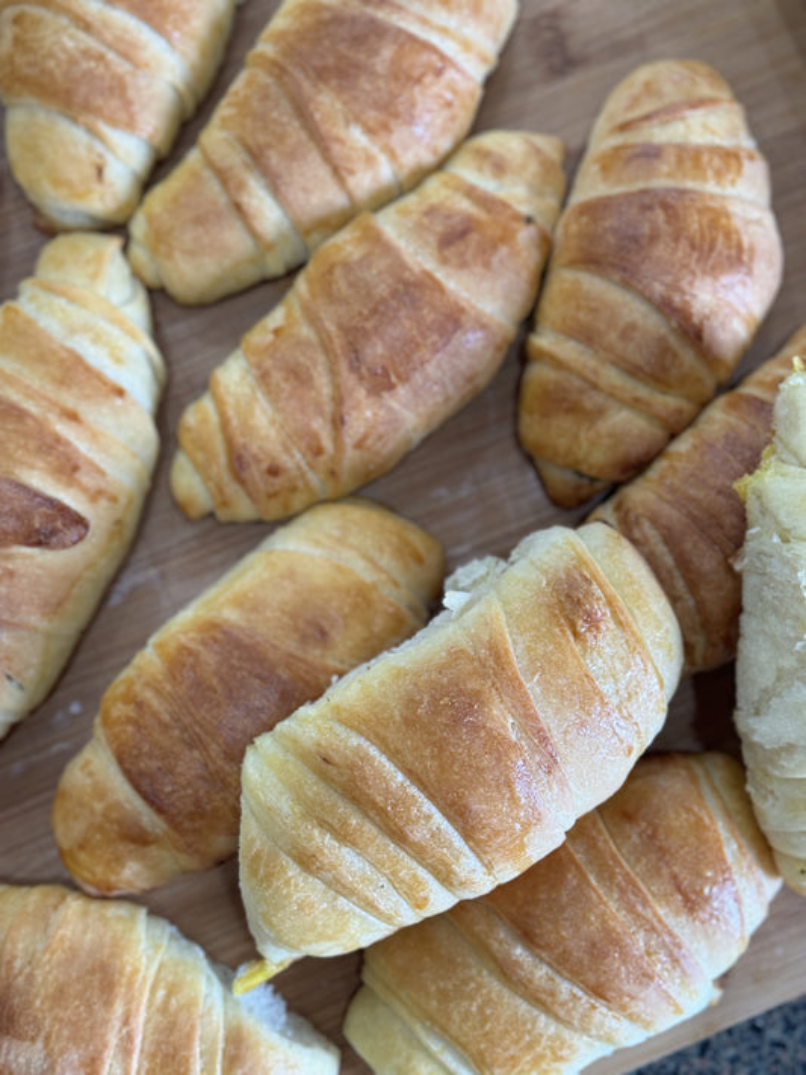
the baked bread roll at (455, 747) width: 54 millimetres.
the baked bread roll at (455, 747) estimated length: 110 millimetres.
